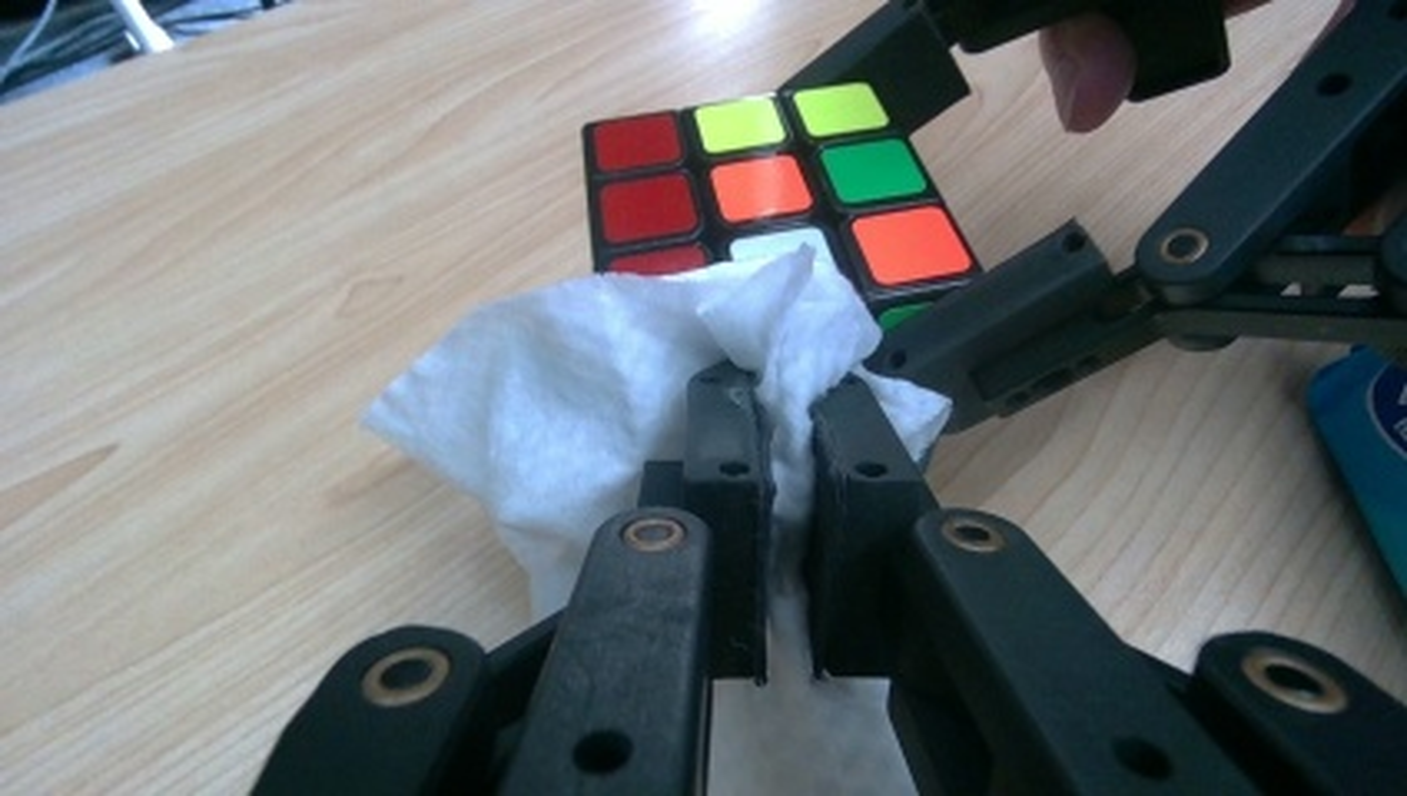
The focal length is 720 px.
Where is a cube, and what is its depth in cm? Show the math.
Pixel: (764, 184)
Edge pixels: (593, 232), (940, 198)
Span in pixels = sqrt((940 - 593)^2 + (232 - 198)^2) = 349 px
Real span ≈ 5.6 cm
Depth = focal length * real span / span in pixels = 720 * 5.6 / 349 = 11.6 cm
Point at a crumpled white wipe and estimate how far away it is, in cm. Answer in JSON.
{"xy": [582, 389], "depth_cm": 8.7}
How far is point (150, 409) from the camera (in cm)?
19.1
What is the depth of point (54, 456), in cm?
18.4
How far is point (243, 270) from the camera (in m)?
0.22
